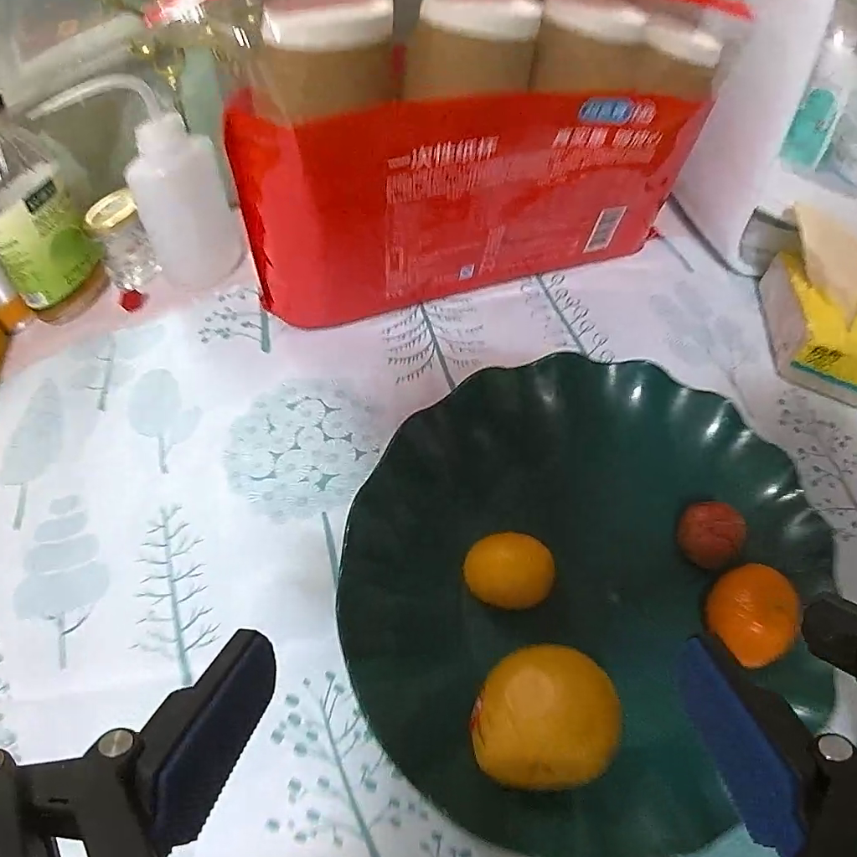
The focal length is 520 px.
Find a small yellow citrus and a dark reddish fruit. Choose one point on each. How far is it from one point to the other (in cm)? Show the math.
Small yellow citrus: pixel (508, 570), depth ≈ 19.9 cm
Dark reddish fruit: pixel (711, 531), depth ≈ 21.5 cm
Difference across the image ≈ 9.5 cm
Depth difference = 21.5 − 19.9 = 1.6 cm
Total distance = √(difference across the image² + depth difference²) = √(9.5² + 1.6²) = 9.6 cm
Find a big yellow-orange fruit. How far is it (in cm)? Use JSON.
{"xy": [548, 715], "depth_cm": 15.6}
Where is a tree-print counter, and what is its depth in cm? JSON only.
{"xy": [139, 513], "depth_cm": 23.1}
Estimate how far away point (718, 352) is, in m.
0.309
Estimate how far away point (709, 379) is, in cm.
29.6
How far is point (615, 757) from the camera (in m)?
0.191
